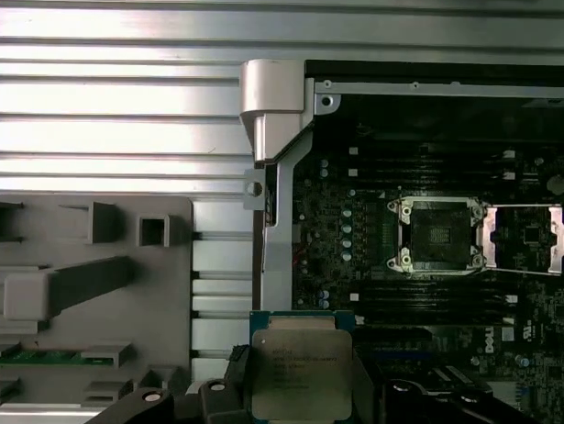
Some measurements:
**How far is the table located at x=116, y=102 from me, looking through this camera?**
Approx. 37.4 cm

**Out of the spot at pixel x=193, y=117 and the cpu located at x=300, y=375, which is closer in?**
The cpu located at x=300, y=375

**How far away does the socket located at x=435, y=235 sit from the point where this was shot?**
Approx. 35.0 cm

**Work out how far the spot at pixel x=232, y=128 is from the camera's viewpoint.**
Approx. 37.4 cm

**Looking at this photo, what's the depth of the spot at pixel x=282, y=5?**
Approx. 37.8 cm

